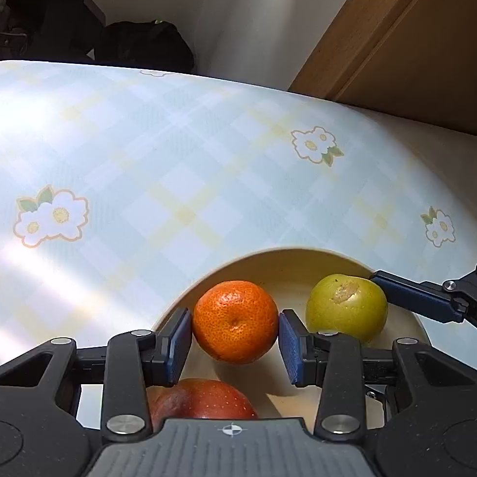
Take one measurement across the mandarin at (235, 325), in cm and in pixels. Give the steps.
Actual size ≈ 3.4 cm
Opposite edges: (235, 280), (235, 363)
Size in pixels = 363 - 280 = 83 px
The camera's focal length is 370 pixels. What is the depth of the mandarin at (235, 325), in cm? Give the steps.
Distance from the camera = focal length * actual size / size in pixels = 370 * 3.4 / 83 = 15.2 cm
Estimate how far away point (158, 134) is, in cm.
23.5
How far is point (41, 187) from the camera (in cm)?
19.4
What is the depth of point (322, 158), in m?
0.272
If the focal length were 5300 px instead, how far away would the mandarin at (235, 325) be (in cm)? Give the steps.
Distance from the camera = focal length * actual size / size in pixels = 5300 * 3.4 / 83 = 217.1 cm
